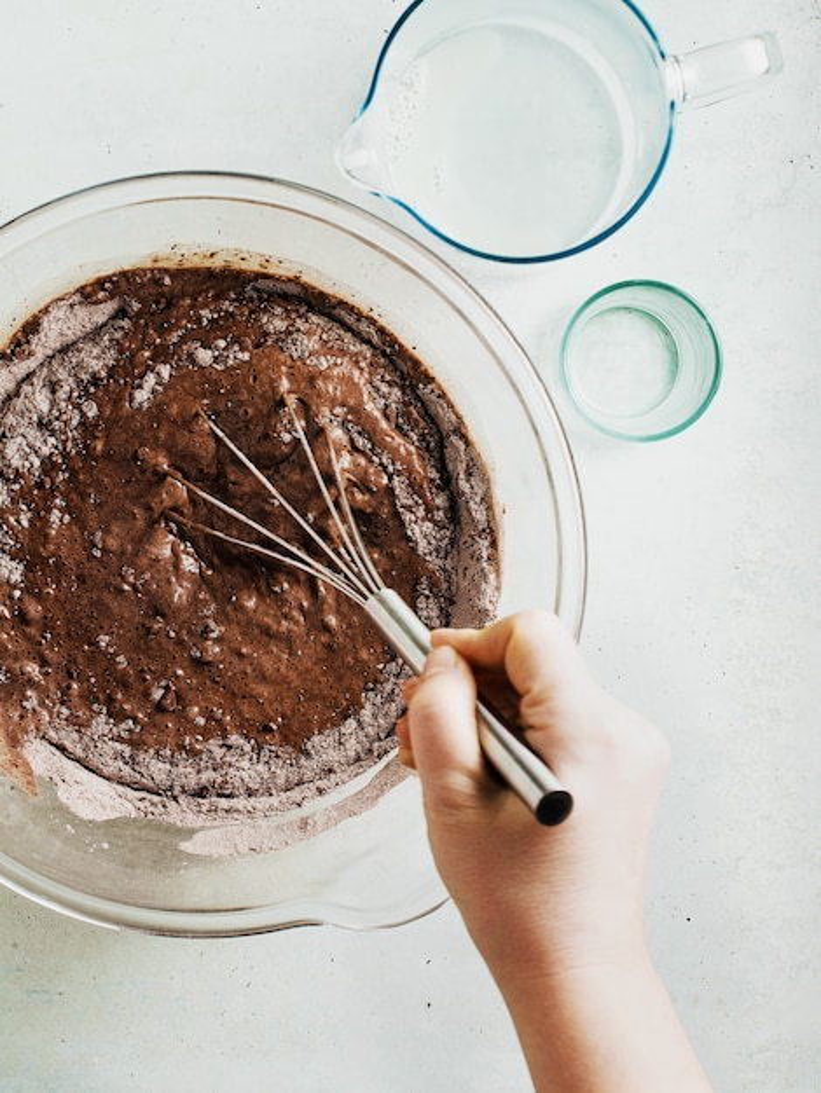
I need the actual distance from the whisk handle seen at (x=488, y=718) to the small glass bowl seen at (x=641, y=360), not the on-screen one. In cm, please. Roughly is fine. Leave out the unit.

24

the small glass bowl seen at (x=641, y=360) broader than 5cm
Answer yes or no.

Yes

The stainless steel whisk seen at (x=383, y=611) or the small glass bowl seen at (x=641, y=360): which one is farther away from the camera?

small glass bowl

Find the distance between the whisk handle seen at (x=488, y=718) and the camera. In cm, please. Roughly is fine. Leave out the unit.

51

